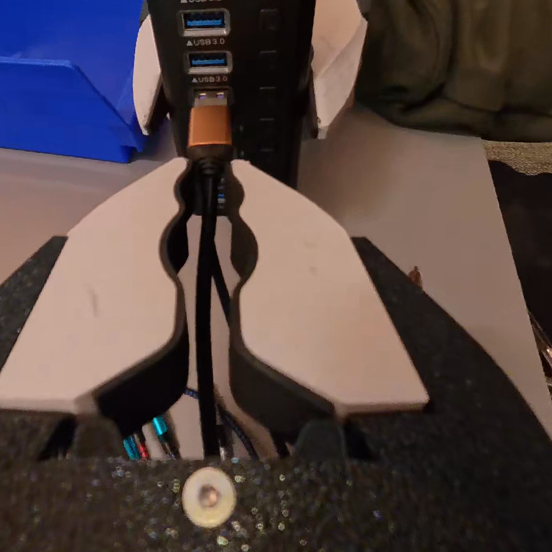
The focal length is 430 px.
Which is the more faraway one, the spot at (22, 147) or the spot at (305, 24)? Tell me briefly. Answer: The farther one is the spot at (22, 147).
Range to the spot at (442, 450) in cm? Tell me briefly. Answer: 6.6 centimetres or so.
Length of the straight line joining the spot at (22, 147) and the spot at (442, 450) in cm? Tell me briefly. Answer: Straight line: 31.0 centimetres.
